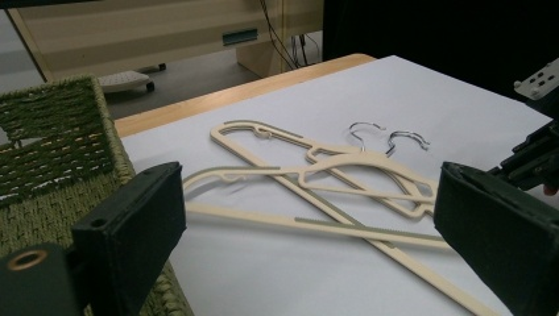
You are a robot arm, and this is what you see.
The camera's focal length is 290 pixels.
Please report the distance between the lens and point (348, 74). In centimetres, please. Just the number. 59.1
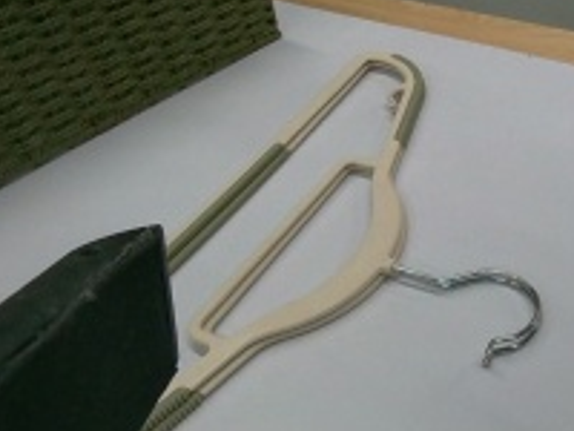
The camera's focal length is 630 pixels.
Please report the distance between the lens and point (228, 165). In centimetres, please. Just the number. 43.1
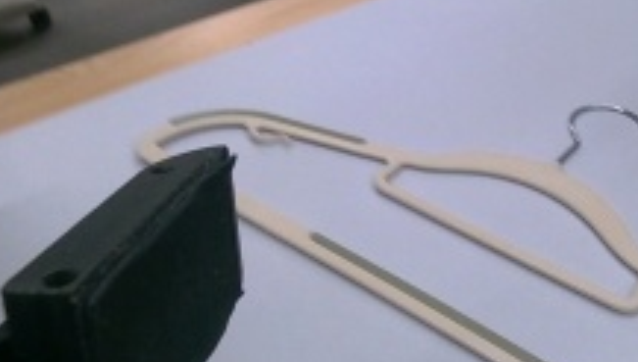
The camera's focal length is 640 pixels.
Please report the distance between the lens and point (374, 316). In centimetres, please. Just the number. 28.8
